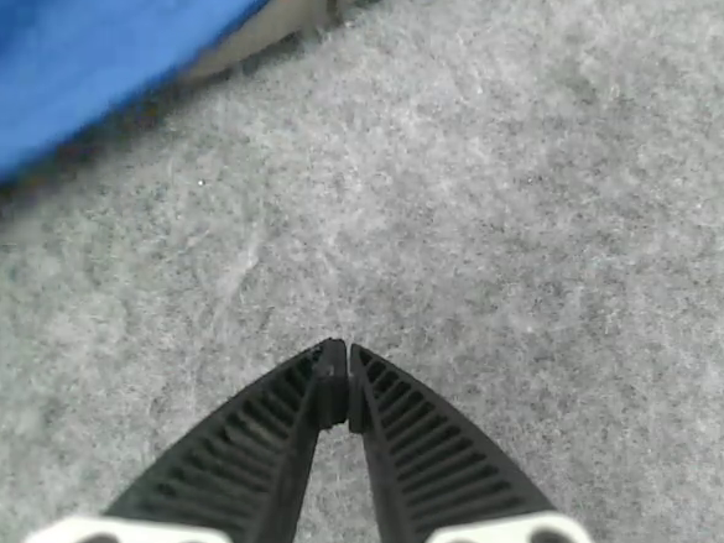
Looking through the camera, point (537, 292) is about 0.150m away.
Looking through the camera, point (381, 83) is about 0.159m away.
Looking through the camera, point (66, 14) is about 0.151m away.
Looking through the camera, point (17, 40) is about 0.151m away.
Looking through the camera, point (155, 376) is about 0.144m away.
